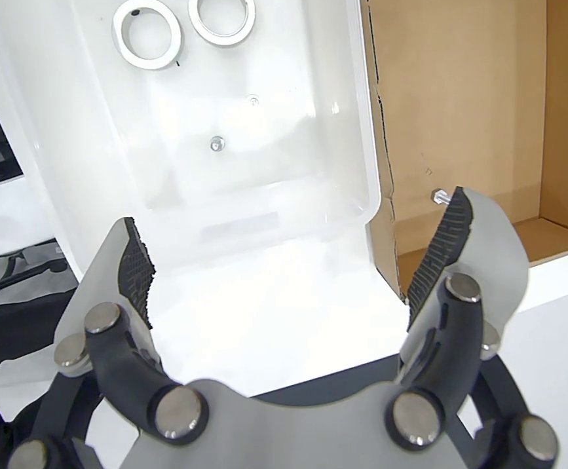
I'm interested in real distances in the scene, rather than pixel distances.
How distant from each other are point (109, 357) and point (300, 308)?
289mm

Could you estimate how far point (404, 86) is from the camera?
0.875 feet

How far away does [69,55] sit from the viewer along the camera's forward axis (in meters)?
0.23

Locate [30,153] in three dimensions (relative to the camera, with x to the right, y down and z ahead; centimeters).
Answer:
(-14.0, -4.4, 17.1)

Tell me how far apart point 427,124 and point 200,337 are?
32.2 cm

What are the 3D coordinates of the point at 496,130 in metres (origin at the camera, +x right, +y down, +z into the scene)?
(0.212, -0.103, 0.292)

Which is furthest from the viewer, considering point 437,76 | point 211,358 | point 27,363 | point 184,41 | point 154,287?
point 27,363

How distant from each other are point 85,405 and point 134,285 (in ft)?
0.11

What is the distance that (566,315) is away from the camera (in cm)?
143.8

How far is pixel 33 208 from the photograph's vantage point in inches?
24.38

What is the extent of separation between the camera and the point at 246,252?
0.21 meters

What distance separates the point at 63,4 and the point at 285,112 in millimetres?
184

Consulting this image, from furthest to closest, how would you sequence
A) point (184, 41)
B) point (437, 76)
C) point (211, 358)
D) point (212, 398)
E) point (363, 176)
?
1. point (211, 358)
2. point (437, 76)
3. point (184, 41)
4. point (363, 176)
5. point (212, 398)

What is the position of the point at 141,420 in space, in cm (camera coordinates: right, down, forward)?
(-2.9, 3.7, 6.6)

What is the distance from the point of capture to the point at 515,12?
0.25 meters

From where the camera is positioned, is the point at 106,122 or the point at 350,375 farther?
the point at 350,375

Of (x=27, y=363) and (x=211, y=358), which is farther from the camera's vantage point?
(x=27, y=363)

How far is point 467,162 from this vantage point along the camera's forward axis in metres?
0.30

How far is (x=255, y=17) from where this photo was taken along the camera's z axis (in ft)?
0.73

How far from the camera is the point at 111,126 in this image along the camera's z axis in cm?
25.8

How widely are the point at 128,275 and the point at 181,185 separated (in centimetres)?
19.8

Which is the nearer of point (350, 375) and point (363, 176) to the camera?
point (363, 176)

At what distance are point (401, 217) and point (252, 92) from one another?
7.48 inches
